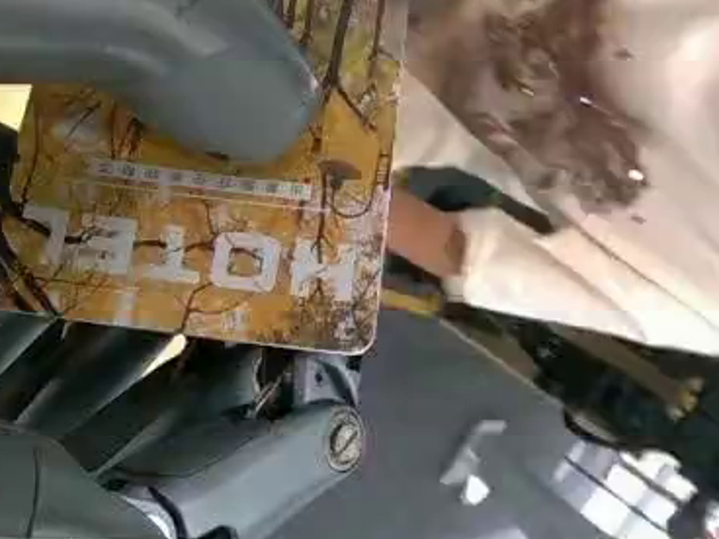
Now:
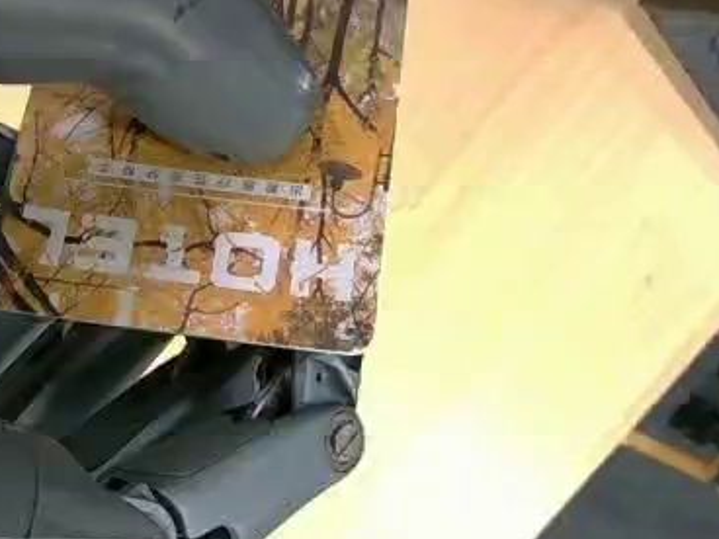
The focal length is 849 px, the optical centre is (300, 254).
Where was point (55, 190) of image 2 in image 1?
moved
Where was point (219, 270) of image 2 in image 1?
moved
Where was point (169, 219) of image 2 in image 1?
moved
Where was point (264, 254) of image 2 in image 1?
moved
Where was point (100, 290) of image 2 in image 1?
moved
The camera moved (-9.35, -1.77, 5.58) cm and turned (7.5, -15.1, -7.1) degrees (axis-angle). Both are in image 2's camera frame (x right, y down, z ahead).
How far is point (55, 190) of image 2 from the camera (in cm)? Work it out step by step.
Match in image 1: it moved, so can't triangulate
Estimated depth ≈ 11.9 cm
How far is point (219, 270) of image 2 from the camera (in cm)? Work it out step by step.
Match in image 1: it moved, so can't triangulate
Estimated depth ≈ 11.7 cm
